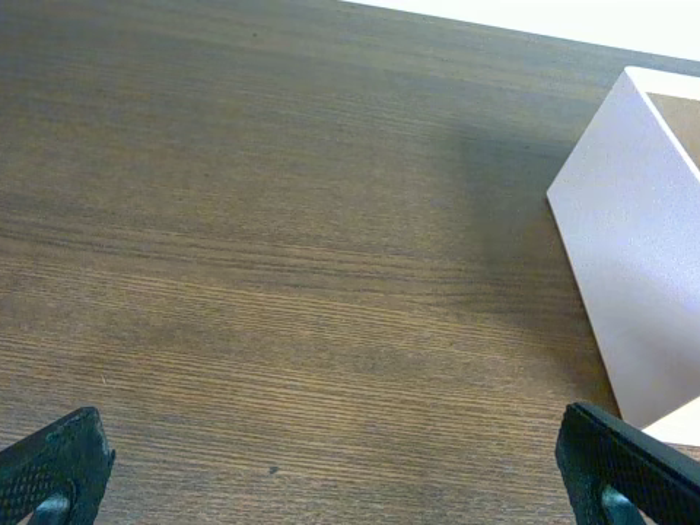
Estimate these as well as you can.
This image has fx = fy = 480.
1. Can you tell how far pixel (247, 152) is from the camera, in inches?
13.5 in, roughly.
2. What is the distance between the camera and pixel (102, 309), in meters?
It's about 0.244 m away.
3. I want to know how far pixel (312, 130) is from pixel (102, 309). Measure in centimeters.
~20.8 cm
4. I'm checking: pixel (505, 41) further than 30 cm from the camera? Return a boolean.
True
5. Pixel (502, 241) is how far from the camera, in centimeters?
Somewhere near 32.4 cm.
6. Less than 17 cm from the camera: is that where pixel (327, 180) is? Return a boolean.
False
